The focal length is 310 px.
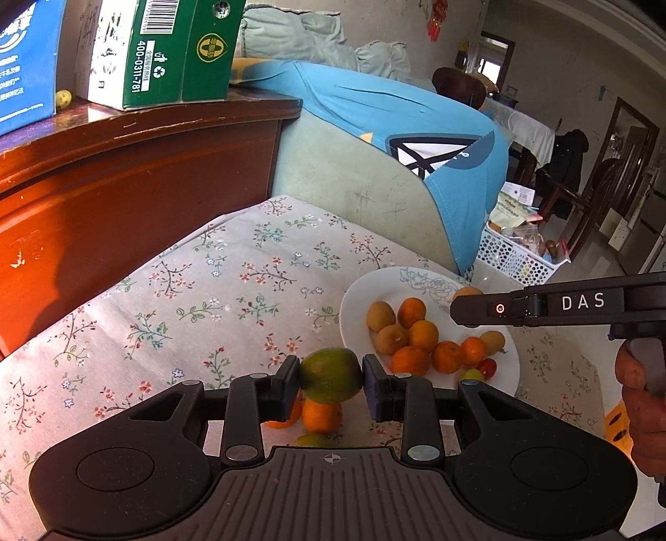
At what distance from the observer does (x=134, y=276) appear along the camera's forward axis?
10.94 inches

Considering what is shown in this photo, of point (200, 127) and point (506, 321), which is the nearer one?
point (506, 321)

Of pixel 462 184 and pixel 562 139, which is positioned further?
pixel 562 139

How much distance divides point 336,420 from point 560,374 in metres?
0.306

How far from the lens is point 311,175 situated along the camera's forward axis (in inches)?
17.53

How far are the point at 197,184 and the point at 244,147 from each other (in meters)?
0.085

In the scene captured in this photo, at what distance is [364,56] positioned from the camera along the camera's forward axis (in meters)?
0.830

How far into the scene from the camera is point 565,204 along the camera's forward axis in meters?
1.840

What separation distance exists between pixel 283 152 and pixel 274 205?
0.090 metres

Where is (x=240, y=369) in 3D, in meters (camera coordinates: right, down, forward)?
(-0.076, 0.067, 0.240)

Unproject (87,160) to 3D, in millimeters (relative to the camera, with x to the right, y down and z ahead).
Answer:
(-207, -107, 184)

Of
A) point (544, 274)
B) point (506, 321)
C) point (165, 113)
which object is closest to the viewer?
point (506, 321)

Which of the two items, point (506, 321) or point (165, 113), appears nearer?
point (506, 321)

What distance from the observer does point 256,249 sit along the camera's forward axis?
1.173 feet

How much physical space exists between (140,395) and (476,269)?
49.44 inches

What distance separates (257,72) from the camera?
0.400m

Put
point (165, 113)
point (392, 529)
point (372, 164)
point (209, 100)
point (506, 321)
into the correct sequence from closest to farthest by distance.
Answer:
point (392, 529) → point (506, 321) → point (165, 113) → point (209, 100) → point (372, 164)

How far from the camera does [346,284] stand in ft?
1.141

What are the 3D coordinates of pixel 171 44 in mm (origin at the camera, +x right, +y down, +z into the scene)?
(-139, -208, 177)

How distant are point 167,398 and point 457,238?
382 millimetres

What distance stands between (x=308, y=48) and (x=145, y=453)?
0.811 m

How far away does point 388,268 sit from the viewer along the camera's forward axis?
1.187 feet

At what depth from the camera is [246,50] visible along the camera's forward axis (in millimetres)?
475
